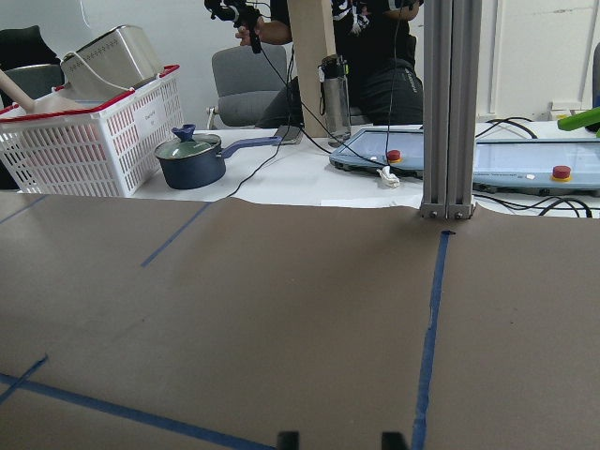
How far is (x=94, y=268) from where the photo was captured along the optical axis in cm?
63.3

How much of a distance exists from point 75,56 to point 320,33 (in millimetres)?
669

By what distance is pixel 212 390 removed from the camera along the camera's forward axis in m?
0.410

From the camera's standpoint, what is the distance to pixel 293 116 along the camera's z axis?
133.6cm

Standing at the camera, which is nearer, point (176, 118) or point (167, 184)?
point (167, 184)

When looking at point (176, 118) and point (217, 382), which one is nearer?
point (217, 382)

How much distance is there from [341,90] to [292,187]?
12.88 inches

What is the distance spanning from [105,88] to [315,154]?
1.971 feet

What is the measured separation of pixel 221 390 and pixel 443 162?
1.244 feet

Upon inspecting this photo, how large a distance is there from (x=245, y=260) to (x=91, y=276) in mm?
224

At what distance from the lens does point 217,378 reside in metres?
0.422

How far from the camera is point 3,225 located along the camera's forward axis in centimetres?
81.6

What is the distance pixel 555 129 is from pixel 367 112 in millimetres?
605

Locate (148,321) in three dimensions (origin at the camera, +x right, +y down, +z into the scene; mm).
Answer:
(-180, 115, 512)

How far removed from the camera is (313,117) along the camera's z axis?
1.236 metres

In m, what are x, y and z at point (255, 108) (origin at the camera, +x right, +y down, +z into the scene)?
(-0.253, -0.639, 2.401)

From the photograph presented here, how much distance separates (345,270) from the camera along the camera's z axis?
1.776 ft

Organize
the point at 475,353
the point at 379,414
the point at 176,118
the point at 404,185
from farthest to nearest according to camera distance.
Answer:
the point at 176,118 > the point at 404,185 > the point at 475,353 > the point at 379,414

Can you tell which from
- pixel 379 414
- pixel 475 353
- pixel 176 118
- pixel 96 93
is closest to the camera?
pixel 379 414

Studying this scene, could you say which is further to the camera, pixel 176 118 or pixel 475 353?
pixel 176 118

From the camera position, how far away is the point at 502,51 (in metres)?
2.118

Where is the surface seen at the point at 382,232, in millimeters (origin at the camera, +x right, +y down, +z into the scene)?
(113, 12, 606)

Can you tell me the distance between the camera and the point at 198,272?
1.918 ft
